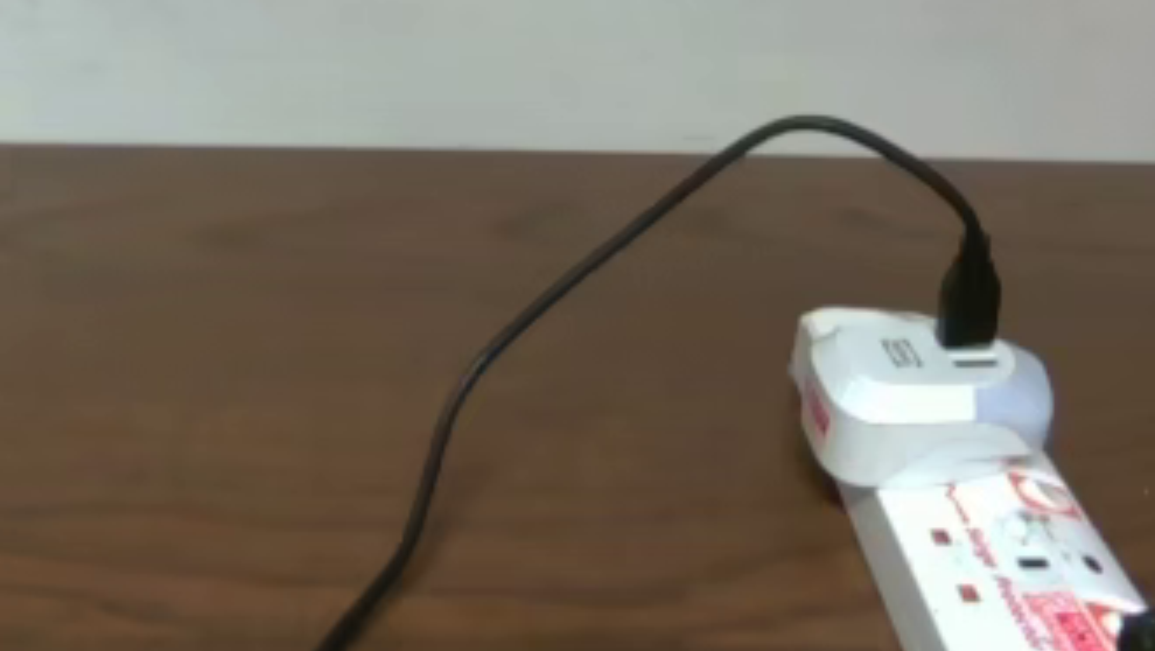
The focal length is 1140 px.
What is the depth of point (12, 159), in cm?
60.3
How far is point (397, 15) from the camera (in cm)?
58.3
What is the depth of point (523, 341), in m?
0.450
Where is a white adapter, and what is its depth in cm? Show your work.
Position in the image: (1009, 593)
Endpoints: (890, 607), (1090, 522)
Apparent span = sqrt((1090 - 890)**2 + (607 - 522)**2) = 217 px
Physical span ~ 6.0 cm
Depth = focal length * physical span / apparent span = 1140 * 6.0 / 217 = 31.5 cm
